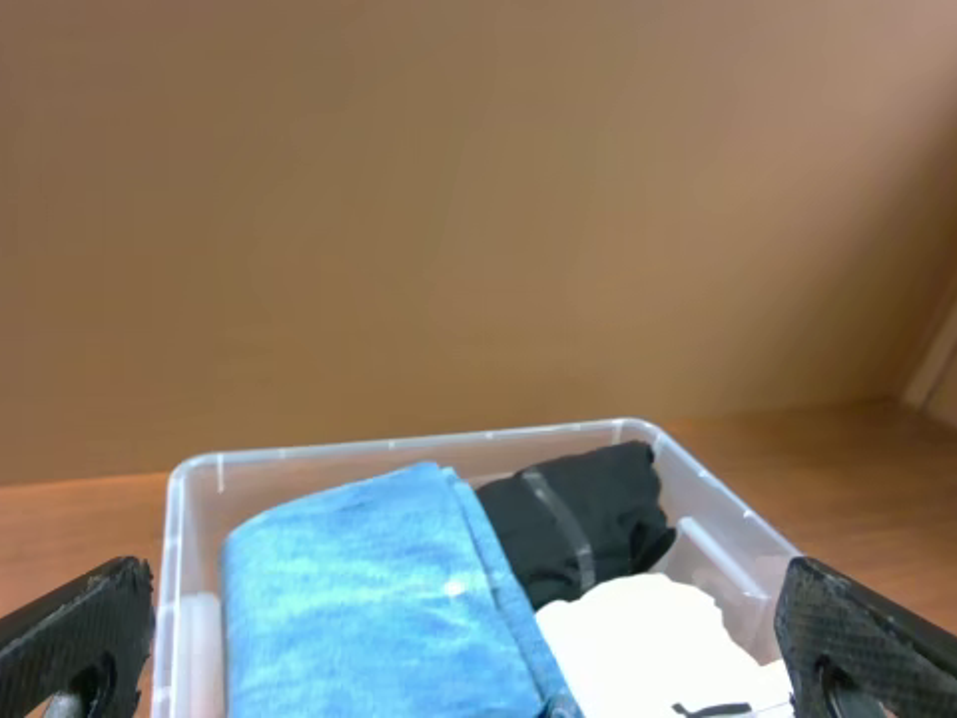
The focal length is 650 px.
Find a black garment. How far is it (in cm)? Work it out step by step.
Position in the image: (603, 515)
Opposite edges: (559, 459), (607, 580)
Span in the image = √((607 − 559)² + (580 − 459)²) = 130 px
Physical span ≈ 10.0 cm
Depth = focal length × physical span ÷ span in the image = 650 × 10.0 ÷ 130 = 50.0 cm
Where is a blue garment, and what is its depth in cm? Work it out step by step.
Position in the image: (381, 627)
Opposite edges: (224, 590), (521, 590)
Span in the image = 521 − 224 = 297 px
Physical span ≈ 17.5 cm
Depth = focal length × physical span ÷ span in the image = 650 × 17.5 ÷ 297 = 38.3 cm
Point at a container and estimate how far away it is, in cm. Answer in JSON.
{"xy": [732, 555], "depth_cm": 46.1}
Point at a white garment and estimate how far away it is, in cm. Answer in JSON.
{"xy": [648, 655], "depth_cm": 38.7}
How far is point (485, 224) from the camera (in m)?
0.631
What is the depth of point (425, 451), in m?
0.500
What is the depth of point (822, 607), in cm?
8.4
